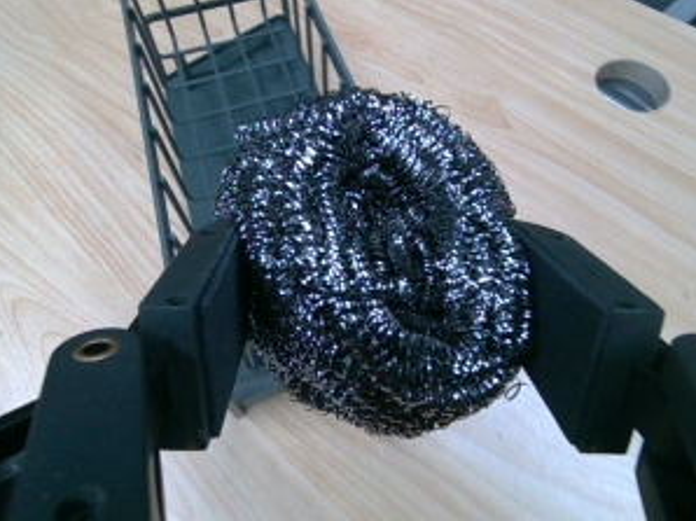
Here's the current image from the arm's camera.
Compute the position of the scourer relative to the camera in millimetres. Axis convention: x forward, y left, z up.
[93, -5, 7]

